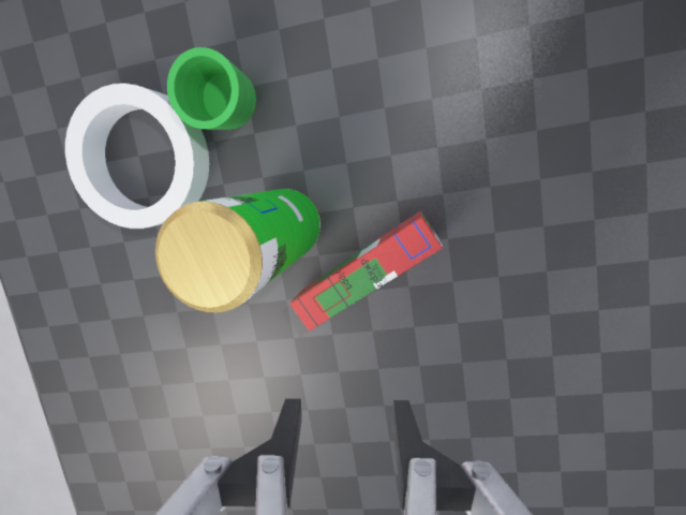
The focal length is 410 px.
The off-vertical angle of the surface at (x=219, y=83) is 90°.
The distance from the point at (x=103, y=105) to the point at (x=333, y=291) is 214mm.
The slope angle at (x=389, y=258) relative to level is 0°.
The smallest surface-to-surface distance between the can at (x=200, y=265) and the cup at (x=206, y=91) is 50mm.
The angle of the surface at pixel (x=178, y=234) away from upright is 90°.
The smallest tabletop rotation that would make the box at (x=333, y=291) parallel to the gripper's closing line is 36°.
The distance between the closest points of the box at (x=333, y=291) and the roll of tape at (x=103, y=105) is 108mm.
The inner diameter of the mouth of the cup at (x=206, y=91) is 40mm.
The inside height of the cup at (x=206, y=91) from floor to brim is 34mm.
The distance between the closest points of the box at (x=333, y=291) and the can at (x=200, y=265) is 22mm.
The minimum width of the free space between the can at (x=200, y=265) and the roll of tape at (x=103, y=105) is 45mm.
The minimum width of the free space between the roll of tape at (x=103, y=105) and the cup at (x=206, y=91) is 7mm.
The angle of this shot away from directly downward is 15°.
